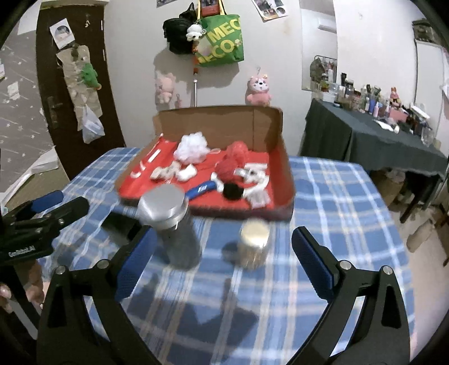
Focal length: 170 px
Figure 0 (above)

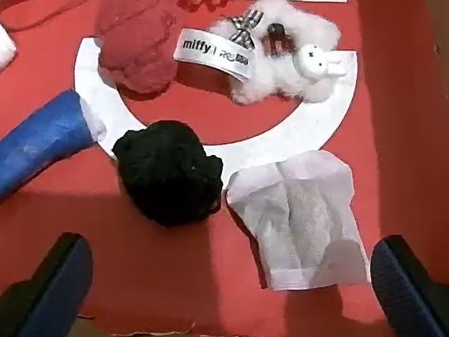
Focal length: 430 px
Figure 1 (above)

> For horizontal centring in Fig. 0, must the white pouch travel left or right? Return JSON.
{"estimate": "right"}
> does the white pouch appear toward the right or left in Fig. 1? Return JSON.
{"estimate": "right"}
